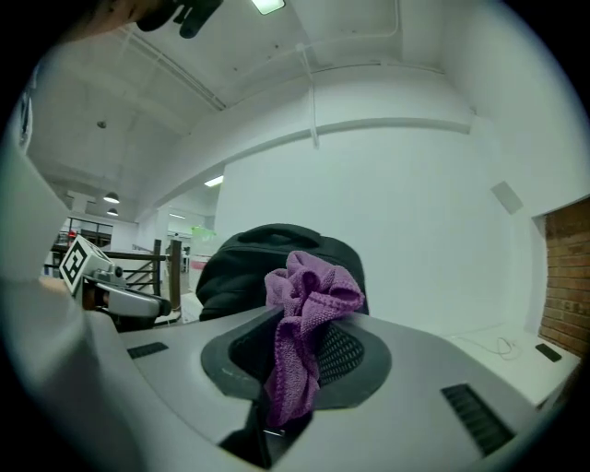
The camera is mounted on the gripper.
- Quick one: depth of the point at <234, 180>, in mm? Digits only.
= 1226
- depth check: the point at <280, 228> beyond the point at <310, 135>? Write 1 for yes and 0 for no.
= 0
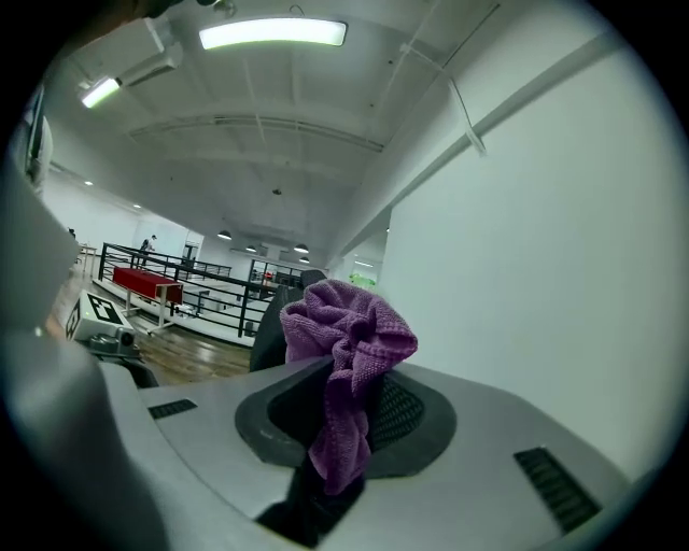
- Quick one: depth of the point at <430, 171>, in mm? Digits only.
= 932
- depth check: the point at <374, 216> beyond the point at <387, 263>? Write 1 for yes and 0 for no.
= 1
